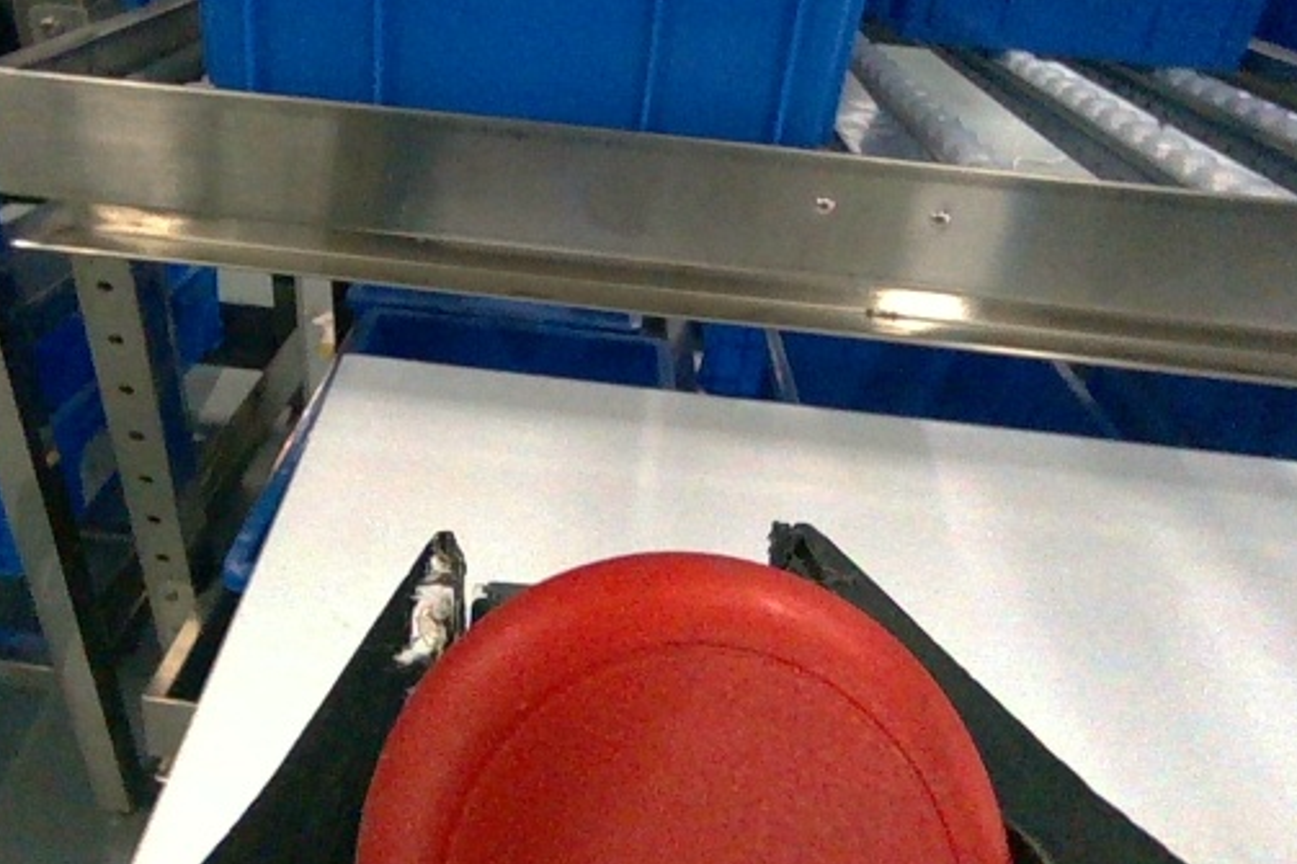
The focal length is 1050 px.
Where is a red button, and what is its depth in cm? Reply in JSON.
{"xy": [687, 751], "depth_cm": 6.3}
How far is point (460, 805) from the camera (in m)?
0.068
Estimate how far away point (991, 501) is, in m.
0.573
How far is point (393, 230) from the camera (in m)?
0.532
